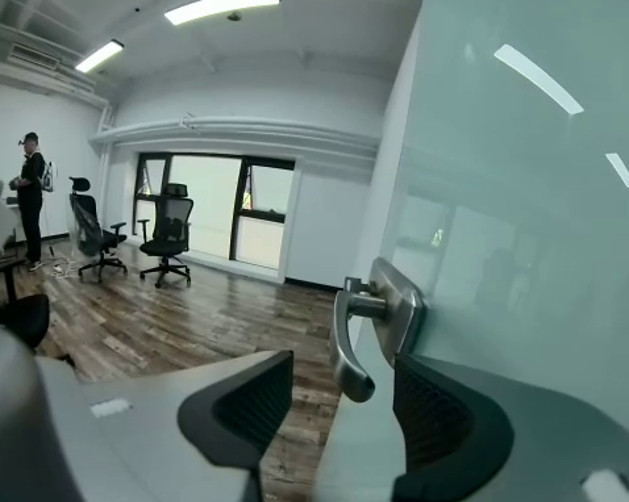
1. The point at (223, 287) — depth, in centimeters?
It's roughly 231.5cm from the lens.
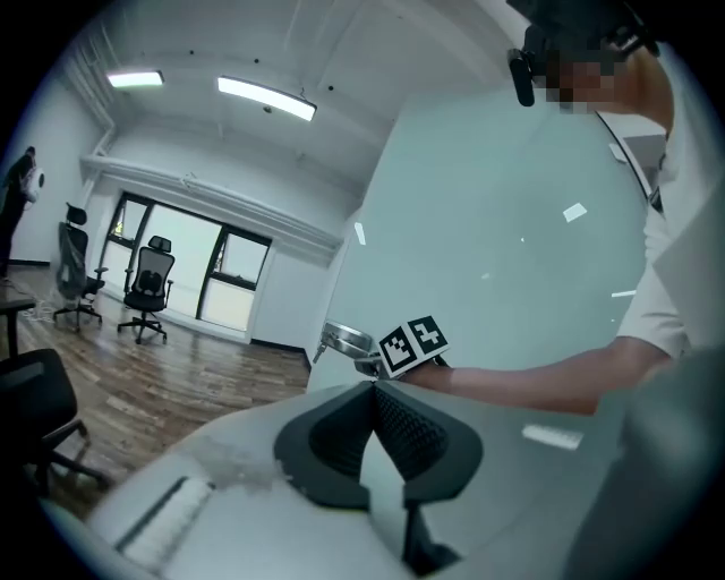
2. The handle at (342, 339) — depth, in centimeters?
It's roughly 45.4cm from the lens.
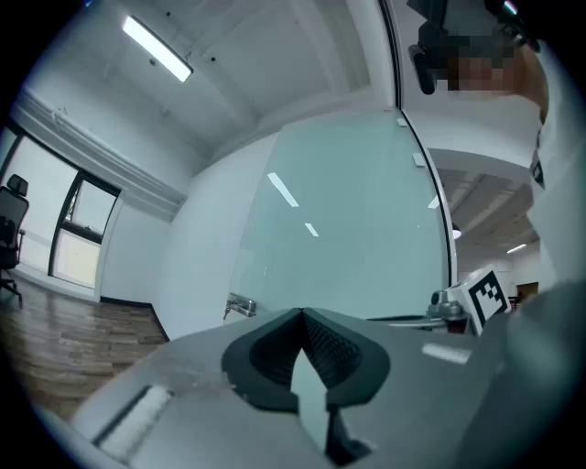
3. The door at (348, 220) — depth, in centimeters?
It's roughly 49.8cm from the lens.
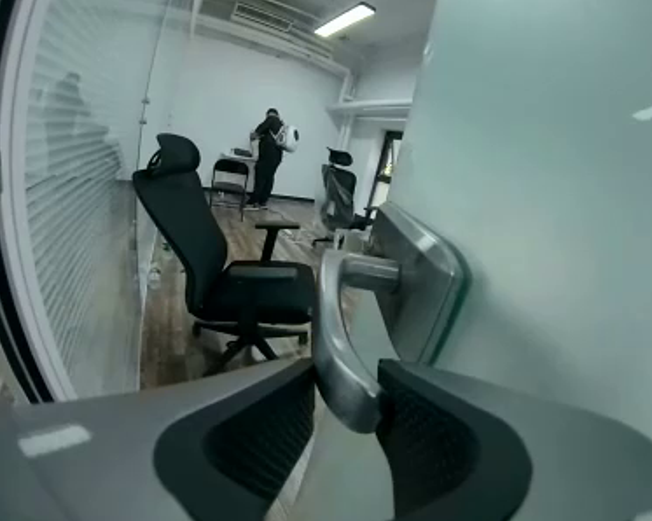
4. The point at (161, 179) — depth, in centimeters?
It's roughly 98.8cm from the lens.
